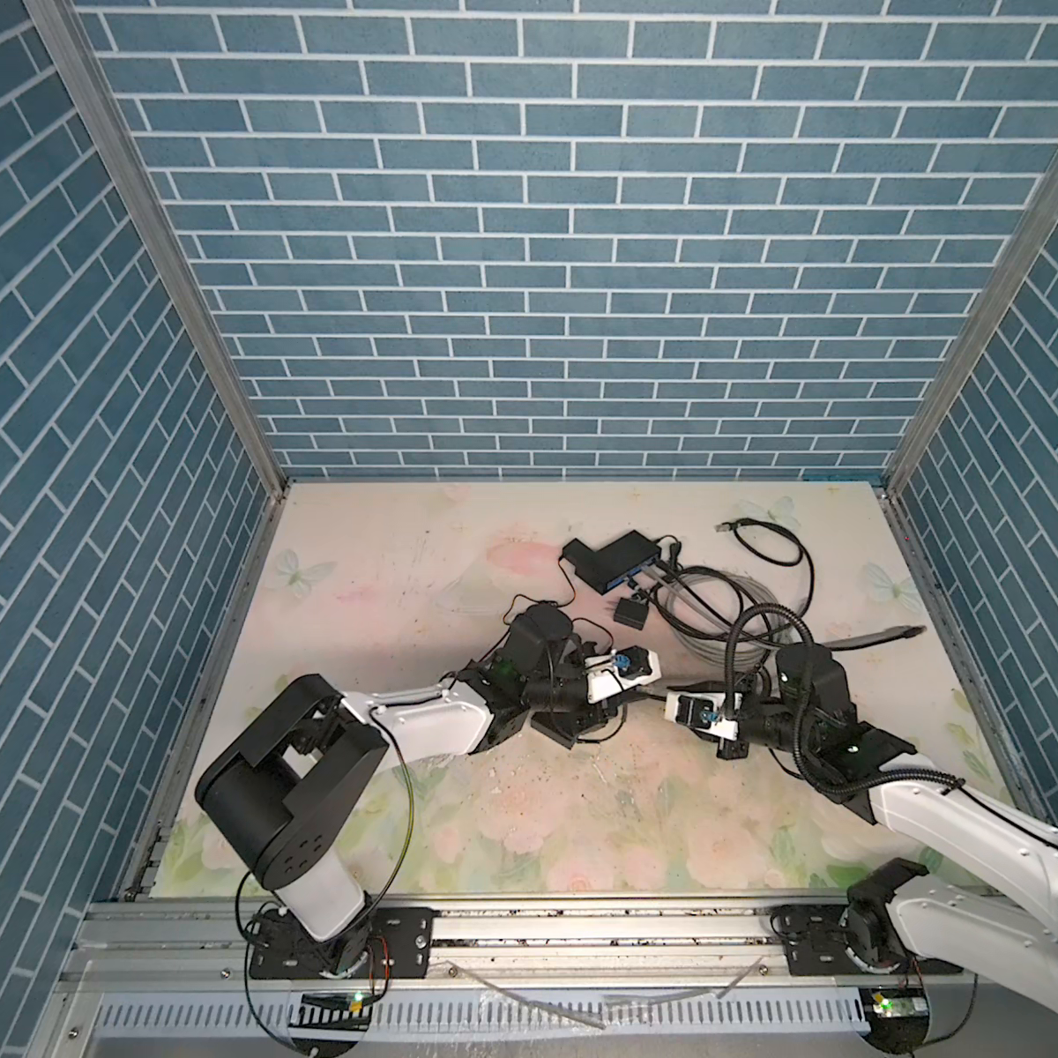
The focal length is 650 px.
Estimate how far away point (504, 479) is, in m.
1.294
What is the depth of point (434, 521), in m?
1.180
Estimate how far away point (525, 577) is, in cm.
109.9
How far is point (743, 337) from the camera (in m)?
1.043
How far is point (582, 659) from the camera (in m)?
0.803
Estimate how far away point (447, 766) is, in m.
0.890
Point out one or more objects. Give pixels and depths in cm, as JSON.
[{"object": "small black power adapter", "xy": [630, 612], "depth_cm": 103.7}]
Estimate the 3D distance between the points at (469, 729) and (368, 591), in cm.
51.6
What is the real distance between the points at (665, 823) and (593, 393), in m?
0.685
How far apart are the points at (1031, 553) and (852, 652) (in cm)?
28.0
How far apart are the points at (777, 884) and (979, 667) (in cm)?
52.3
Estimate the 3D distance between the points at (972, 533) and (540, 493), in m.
0.736
